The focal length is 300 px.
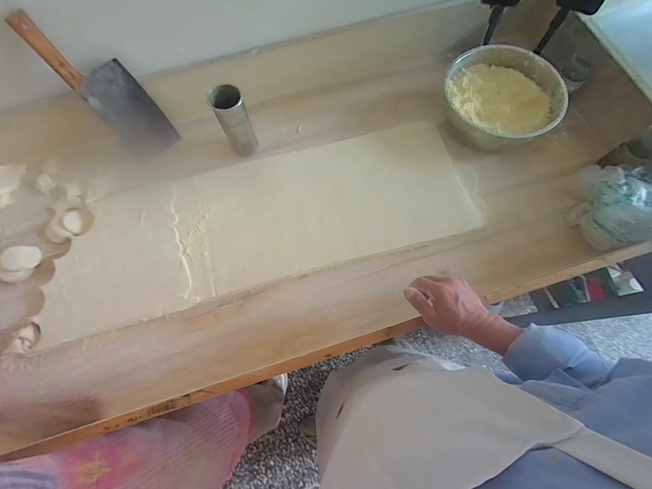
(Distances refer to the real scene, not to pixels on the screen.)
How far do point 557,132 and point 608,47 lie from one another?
175 millimetres

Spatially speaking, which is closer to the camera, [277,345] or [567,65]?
[277,345]

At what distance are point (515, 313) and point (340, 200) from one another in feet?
3.982

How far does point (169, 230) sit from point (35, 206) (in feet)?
1.159

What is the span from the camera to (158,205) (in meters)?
0.651

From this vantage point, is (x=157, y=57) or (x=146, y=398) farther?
(x=157, y=57)

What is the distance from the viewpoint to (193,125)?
0.726 meters

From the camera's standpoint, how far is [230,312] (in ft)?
1.970

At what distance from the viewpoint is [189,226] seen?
0.636m

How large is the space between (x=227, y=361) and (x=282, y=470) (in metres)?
0.932

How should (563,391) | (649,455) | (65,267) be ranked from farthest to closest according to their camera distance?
(65,267) > (563,391) > (649,455)

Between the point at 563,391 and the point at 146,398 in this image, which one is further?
the point at 146,398

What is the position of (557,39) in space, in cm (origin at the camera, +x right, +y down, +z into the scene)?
(53.8, -47.6, 68.8)

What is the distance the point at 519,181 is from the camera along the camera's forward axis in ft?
2.243

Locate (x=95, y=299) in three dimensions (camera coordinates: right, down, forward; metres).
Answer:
(-0.457, 0.109, 0.587)

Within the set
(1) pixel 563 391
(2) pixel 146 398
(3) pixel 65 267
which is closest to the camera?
(1) pixel 563 391

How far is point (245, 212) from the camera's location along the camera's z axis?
63.5cm

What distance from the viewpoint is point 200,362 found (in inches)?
22.52

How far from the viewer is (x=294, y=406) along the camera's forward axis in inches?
50.12

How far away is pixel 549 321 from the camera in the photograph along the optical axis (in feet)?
3.697

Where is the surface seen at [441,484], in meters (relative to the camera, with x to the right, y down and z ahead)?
(0.080, 0.166, 0.205)

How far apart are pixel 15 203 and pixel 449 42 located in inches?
43.72

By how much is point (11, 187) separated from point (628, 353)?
2341mm
